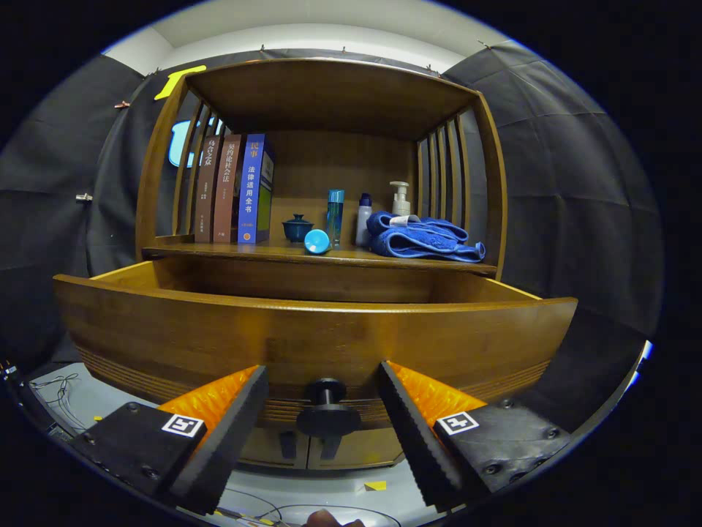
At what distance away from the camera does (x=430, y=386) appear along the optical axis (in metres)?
0.10

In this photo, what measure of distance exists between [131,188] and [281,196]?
3.099 ft

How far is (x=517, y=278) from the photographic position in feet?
2.58

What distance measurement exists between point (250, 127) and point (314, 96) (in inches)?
9.45

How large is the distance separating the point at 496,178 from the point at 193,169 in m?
0.55

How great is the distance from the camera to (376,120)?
0.52 metres

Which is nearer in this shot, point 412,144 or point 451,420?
point 451,420

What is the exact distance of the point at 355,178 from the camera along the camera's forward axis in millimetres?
618

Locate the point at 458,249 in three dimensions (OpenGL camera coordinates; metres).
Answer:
(0.161, 0.025, -0.334)

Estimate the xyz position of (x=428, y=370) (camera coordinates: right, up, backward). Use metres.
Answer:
(0.059, -0.087, -0.150)

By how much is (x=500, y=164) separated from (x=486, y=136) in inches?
2.54

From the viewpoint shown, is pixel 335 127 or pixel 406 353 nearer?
pixel 406 353

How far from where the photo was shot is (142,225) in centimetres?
24.5

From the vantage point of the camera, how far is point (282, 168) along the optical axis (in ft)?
1.92

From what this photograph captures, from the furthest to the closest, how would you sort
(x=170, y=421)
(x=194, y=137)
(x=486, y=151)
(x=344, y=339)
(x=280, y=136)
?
(x=280, y=136)
(x=194, y=137)
(x=486, y=151)
(x=344, y=339)
(x=170, y=421)

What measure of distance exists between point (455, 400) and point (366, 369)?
68 mm

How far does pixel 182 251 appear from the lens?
0.857 feet

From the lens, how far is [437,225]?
14.94 inches

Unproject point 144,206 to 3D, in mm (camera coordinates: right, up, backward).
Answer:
(-296, 103, -243)

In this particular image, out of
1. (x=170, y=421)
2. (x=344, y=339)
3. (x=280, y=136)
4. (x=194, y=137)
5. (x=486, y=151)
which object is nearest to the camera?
(x=170, y=421)

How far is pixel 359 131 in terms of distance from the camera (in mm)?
587

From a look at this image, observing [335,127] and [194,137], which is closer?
[194,137]

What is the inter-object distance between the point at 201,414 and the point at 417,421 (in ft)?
0.30
